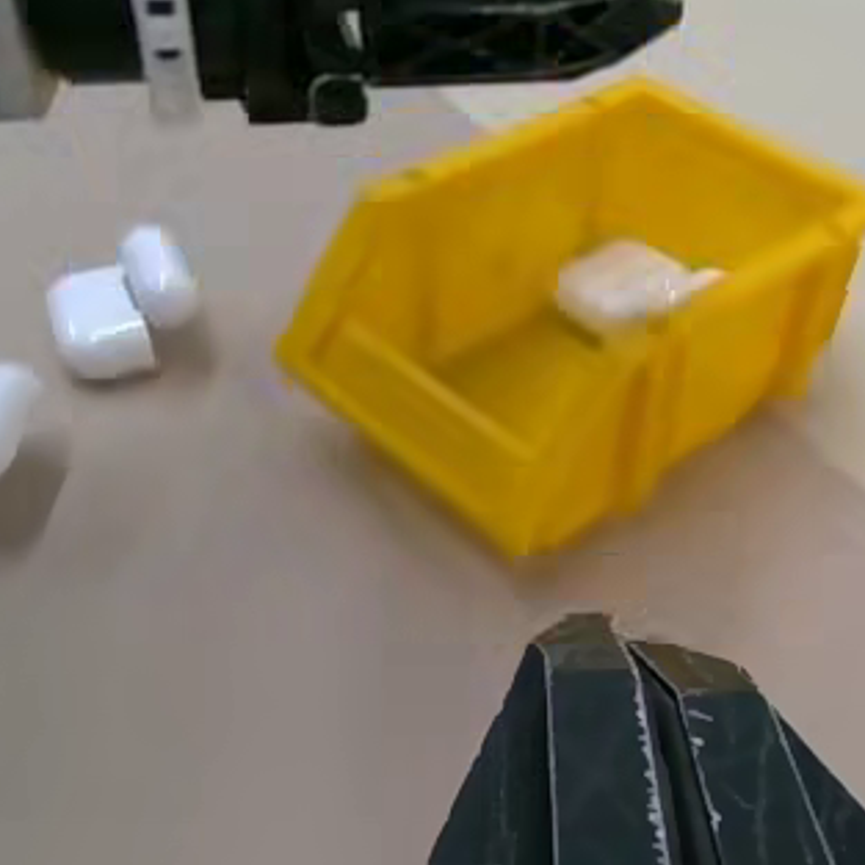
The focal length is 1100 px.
Measured across, the yellow bin comes to 144 millimetres.
Relative to the camera, the yellow bin sits at a depth of 380 millimetres.
